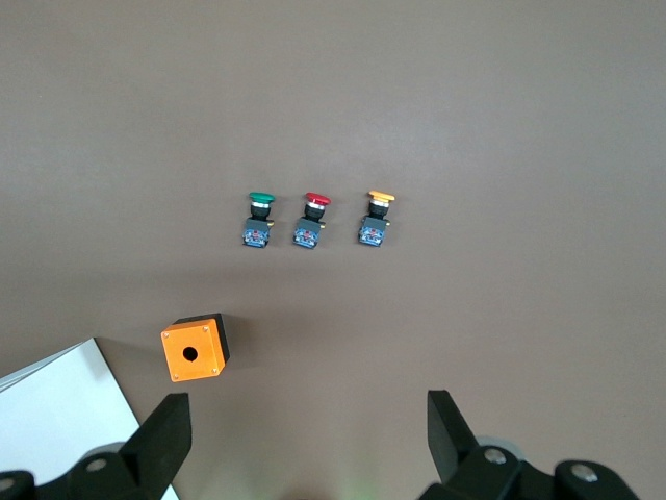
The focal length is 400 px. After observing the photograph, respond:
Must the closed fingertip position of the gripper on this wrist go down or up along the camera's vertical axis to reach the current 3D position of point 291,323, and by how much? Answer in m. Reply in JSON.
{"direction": "down", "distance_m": 0.054}

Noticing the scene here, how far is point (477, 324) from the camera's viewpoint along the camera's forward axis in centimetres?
63.5

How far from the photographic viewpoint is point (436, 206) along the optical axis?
1.997ft

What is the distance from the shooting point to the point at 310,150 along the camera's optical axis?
1.963 feet

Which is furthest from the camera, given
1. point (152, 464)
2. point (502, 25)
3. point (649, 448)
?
point (649, 448)

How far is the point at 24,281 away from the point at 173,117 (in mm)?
353

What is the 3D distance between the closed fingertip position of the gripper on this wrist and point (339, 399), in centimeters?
52.4

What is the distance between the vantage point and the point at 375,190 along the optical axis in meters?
0.607

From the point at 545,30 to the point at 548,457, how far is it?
67.1cm

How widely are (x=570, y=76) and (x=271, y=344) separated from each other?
0.603 meters

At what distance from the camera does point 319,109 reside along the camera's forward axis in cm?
58.9

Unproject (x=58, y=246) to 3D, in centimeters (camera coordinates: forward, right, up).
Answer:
(62.0, -43.0, 0.8)

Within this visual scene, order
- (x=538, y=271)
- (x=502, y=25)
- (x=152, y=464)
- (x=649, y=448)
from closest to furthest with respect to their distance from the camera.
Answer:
(x=152, y=464) → (x=502, y=25) → (x=538, y=271) → (x=649, y=448)

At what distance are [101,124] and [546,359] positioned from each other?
0.780 metres

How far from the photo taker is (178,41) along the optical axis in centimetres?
57.6

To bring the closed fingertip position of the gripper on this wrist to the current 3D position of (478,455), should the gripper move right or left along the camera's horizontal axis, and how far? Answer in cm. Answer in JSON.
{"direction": "right", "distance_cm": 4.8}

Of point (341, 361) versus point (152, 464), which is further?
point (341, 361)

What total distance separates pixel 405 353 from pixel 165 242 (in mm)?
414

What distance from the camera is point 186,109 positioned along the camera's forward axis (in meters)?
0.591

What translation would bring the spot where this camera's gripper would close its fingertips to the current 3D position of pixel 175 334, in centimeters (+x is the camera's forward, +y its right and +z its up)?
(41.3, -21.9, -6.0)

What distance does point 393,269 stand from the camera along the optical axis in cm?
62.3

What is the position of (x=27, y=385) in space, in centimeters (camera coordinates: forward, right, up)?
(48.5, -37.5, -16.3)

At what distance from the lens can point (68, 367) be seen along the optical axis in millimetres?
561

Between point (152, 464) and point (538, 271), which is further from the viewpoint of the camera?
point (538, 271)

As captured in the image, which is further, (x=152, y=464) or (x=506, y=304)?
(x=506, y=304)

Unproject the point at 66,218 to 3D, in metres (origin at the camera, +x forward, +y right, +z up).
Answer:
(0.614, -0.415, 0.051)

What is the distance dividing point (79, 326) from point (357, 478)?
1.705ft
